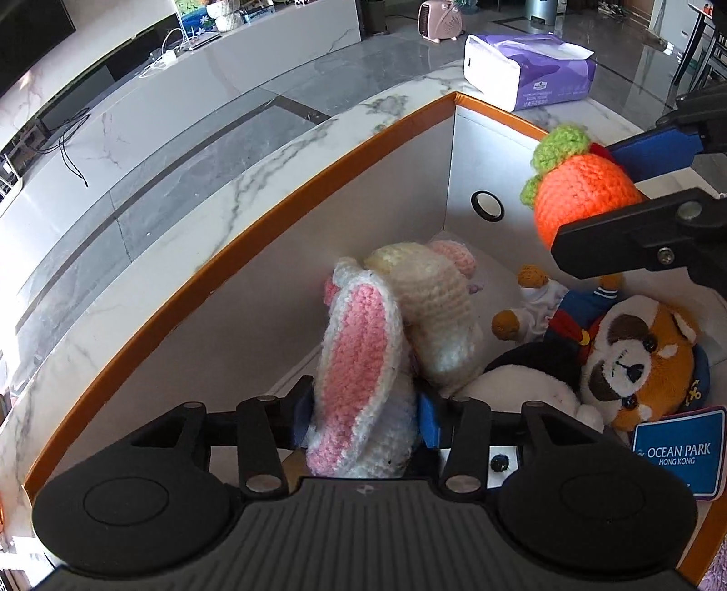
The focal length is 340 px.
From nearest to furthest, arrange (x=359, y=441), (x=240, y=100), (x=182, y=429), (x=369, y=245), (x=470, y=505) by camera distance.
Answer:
(x=470, y=505) → (x=182, y=429) → (x=359, y=441) → (x=369, y=245) → (x=240, y=100)

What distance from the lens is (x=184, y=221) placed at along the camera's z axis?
0.29m

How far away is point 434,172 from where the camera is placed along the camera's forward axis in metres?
0.19

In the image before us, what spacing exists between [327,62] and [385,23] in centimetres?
52.1

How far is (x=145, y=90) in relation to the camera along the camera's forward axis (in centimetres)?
90.4

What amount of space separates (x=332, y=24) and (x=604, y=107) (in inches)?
57.46

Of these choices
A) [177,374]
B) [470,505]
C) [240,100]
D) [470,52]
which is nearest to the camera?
[470,505]

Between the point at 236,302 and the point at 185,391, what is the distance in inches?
2.02

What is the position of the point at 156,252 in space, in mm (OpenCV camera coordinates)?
(-202, -50, 283)

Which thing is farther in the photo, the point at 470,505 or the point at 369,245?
the point at 369,245

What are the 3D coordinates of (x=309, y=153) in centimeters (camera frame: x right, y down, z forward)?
(-5.5, -15.2, 31.5)

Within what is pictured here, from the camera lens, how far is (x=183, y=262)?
0.887 feet

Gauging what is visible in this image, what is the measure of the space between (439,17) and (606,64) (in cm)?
113.1

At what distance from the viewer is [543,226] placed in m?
0.10

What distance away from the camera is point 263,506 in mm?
52

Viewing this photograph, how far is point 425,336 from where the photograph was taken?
0.13 meters

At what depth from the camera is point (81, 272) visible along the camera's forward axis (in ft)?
2.87

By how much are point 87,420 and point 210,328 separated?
7.0 centimetres

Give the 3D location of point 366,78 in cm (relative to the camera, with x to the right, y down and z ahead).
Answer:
(0.9, -91.3, 115.4)

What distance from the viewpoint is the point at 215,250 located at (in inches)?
10.66

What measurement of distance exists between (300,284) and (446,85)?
1.195 ft

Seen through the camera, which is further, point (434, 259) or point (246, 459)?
point (434, 259)

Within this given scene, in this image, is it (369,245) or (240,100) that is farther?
(240,100)
